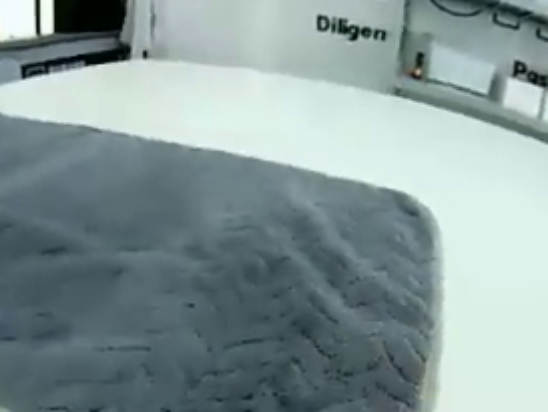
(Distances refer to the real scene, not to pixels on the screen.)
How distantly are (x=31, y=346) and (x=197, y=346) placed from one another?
74 mm

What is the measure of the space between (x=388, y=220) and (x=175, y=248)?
168 millimetres

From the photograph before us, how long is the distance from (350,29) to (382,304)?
2610 mm

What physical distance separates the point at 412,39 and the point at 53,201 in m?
2.433

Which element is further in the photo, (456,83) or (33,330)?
(456,83)

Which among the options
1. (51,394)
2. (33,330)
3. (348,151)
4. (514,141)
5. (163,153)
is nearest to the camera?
(51,394)

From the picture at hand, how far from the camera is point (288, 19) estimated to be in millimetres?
2592

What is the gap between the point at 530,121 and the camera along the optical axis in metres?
1.920

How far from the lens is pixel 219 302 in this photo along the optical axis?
0.665 feet

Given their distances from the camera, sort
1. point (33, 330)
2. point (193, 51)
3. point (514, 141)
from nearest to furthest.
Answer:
point (33, 330) < point (514, 141) < point (193, 51)

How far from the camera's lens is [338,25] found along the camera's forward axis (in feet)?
8.298

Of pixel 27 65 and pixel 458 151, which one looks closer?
pixel 458 151

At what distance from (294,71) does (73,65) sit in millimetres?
1404

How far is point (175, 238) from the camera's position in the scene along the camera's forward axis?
25.6 cm

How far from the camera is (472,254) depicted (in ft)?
1.014

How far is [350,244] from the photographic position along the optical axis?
279 mm

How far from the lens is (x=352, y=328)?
202 mm

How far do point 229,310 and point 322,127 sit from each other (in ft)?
1.431

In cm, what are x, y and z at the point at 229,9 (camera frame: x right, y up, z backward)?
(-23.7, 130.4, -259.5)

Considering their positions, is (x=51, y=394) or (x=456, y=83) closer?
(x=51, y=394)

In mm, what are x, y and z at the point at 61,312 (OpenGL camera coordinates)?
(-99, -50, -178)

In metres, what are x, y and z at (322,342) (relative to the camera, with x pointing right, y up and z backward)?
(0.024, -0.062, -0.190)

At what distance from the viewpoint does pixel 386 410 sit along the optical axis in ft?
0.522
